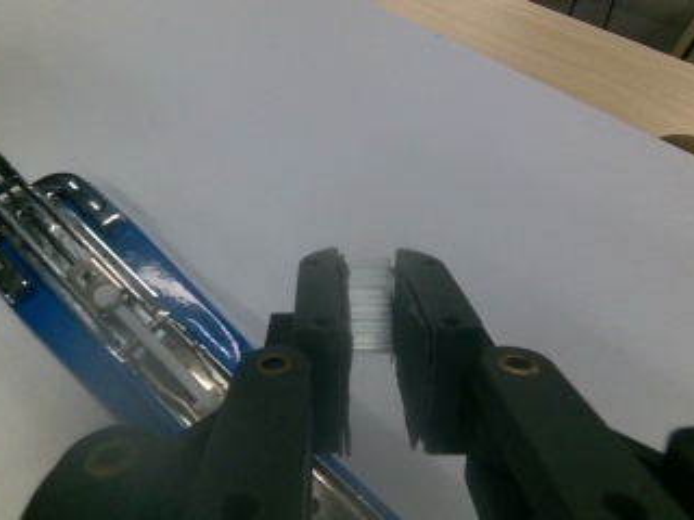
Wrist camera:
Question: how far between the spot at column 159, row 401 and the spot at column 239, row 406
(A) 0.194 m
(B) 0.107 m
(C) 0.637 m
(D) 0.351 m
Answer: (B)

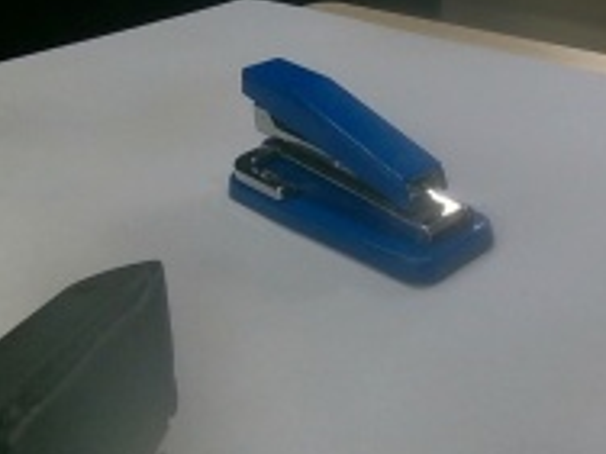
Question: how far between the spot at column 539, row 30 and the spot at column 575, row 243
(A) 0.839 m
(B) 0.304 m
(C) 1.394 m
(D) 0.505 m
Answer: (C)

